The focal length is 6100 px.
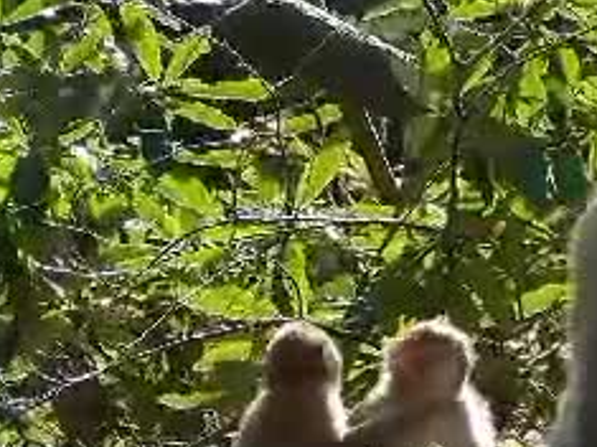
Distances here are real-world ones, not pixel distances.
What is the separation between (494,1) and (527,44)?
0.81 ft

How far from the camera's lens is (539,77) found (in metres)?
23.2

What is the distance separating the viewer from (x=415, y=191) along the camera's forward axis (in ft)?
80.6

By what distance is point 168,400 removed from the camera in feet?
79.1

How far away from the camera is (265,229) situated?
2432 centimetres

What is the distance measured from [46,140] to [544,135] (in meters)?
1.96

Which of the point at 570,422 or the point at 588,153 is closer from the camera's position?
the point at 570,422

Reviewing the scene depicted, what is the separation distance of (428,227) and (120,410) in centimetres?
190

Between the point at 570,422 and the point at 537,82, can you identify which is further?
the point at 537,82

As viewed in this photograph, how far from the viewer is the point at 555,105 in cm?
2325

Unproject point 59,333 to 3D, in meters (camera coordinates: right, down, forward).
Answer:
(-0.96, 0.44, 24.54)

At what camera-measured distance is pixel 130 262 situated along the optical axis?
24388 millimetres

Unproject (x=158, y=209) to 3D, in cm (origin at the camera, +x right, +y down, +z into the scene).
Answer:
(-56, -6, 2452)

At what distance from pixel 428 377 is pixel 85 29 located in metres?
3.83

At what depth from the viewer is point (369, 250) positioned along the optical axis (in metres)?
24.6

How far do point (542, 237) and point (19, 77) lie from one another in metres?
2.12

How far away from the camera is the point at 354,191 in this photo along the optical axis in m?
26.9

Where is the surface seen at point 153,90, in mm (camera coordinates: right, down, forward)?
(-571, -526, 24073)

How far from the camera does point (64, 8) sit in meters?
24.5

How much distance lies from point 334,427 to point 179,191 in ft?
13.6

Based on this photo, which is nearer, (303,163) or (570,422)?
(570,422)
